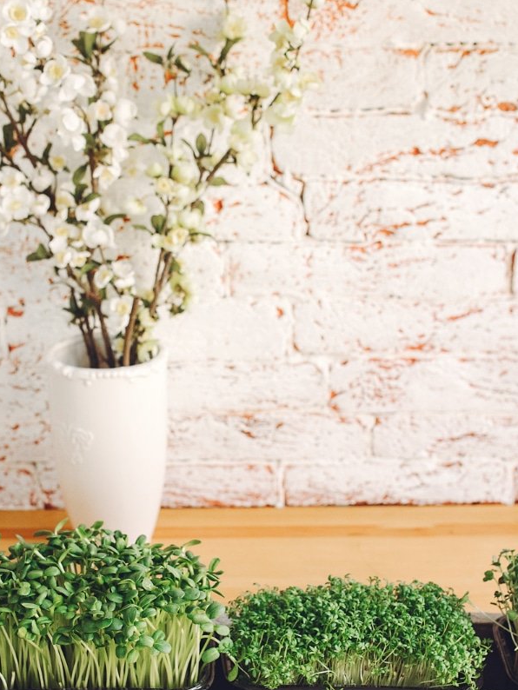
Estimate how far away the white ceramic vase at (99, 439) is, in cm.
149.0
